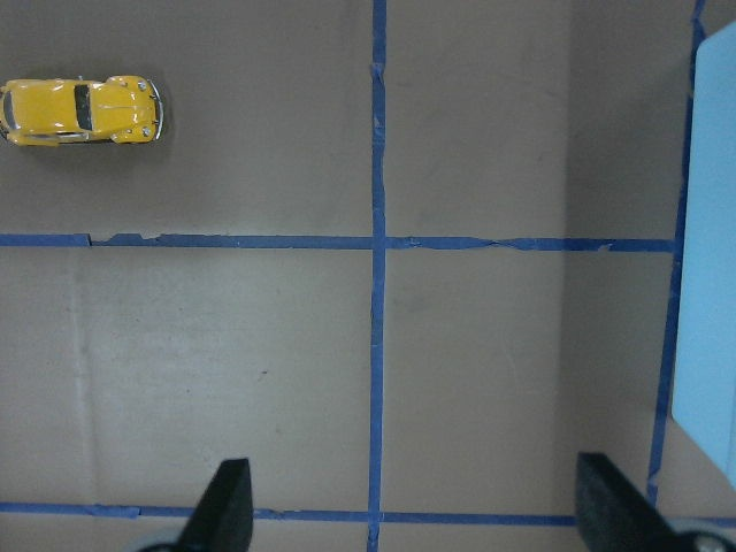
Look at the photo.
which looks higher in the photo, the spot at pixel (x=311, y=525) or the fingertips the fingertips
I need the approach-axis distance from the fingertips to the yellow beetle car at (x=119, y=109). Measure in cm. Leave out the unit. 24.2
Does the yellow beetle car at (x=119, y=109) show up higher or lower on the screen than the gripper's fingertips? higher
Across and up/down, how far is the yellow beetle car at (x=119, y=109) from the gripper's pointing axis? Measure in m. left 0.194 / up 0.152
